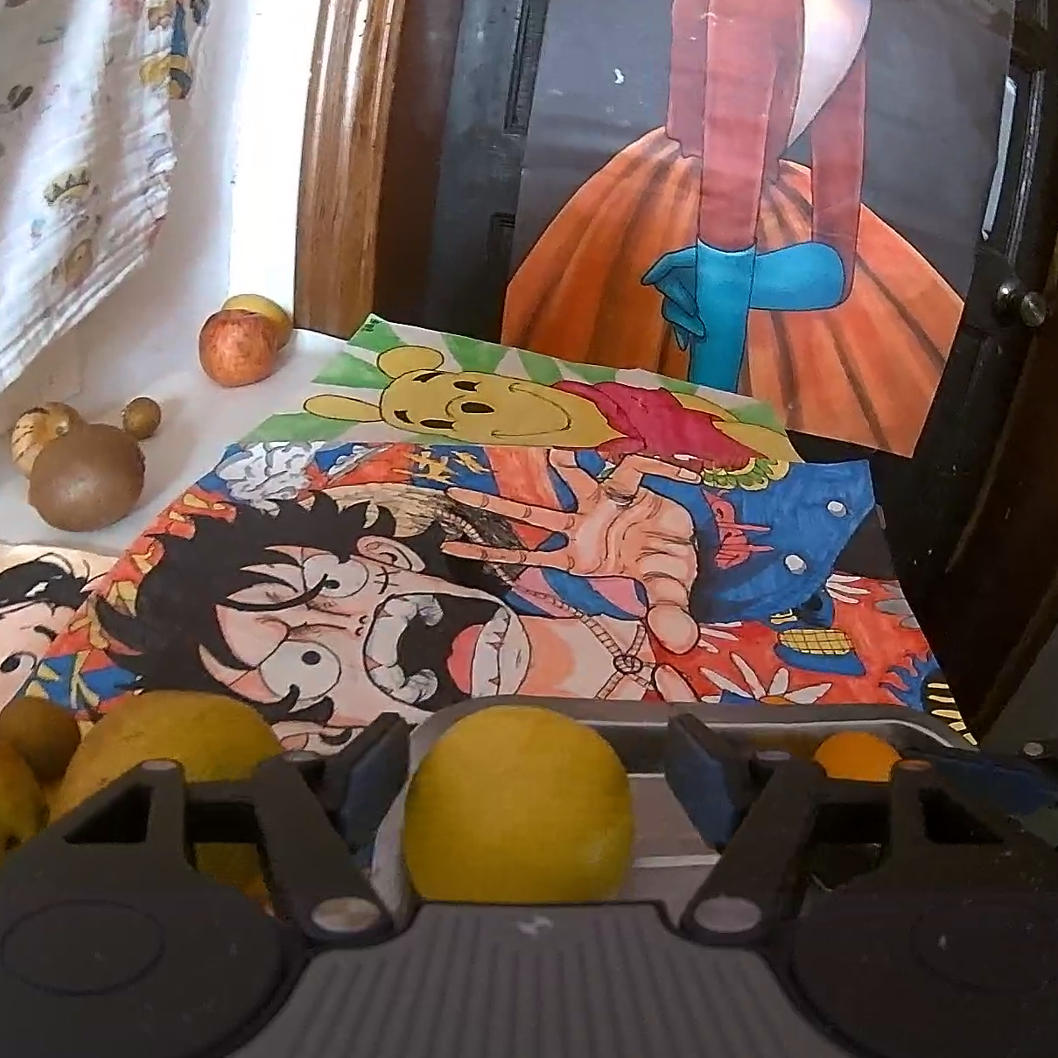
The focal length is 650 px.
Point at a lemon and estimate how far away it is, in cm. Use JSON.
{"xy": [519, 802], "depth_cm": 13.1}
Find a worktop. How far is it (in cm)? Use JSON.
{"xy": [243, 417], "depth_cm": 39.4}
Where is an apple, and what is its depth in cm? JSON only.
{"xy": [239, 347], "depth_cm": 41.7}
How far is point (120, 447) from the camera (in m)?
0.260
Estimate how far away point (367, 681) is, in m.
0.217
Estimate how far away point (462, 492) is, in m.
0.323
